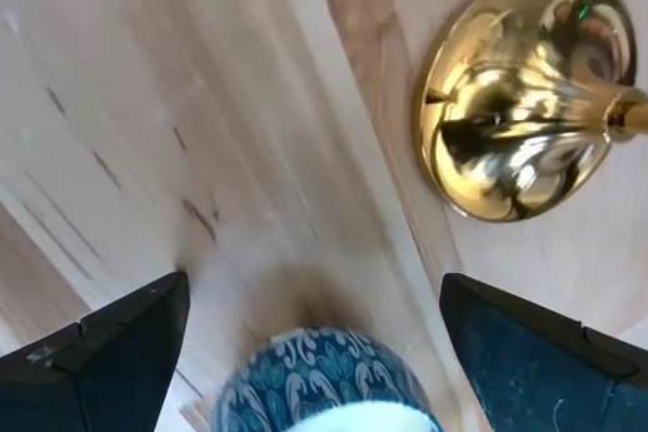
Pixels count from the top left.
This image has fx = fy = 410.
the gold holder near (527, 104) separation from fingertips (inches):
3
Hand cam up/down from the tool axis for the blue-patterned candle cup near (327, 380):
down
